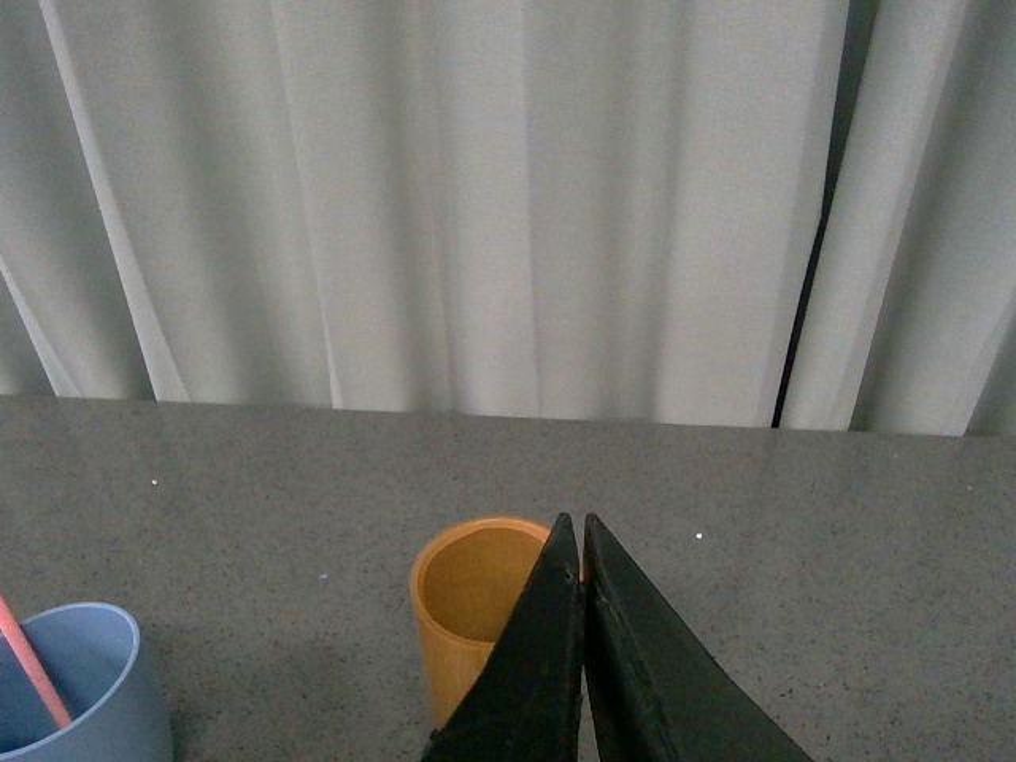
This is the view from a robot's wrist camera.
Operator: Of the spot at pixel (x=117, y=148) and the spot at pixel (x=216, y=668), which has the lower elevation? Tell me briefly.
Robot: The spot at pixel (x=216, y=668) is lower.
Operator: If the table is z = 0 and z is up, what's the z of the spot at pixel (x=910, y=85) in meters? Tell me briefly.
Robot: It's 0.304 m up.
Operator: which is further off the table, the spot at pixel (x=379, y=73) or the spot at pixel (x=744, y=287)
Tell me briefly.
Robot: The spot at pixel (x=379, y=73) is higher.
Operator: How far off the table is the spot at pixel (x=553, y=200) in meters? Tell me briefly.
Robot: It's 0.218 m up.
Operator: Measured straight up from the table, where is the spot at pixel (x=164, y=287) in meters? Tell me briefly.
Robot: It's 0.132 m up.
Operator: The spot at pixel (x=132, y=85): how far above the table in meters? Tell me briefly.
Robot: Its height is 0.309 m.
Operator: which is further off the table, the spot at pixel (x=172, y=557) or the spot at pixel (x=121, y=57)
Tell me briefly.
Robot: It's the spot at pixel (x=121, y=57).
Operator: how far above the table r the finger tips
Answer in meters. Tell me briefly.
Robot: I'd estimate 0.276 m.
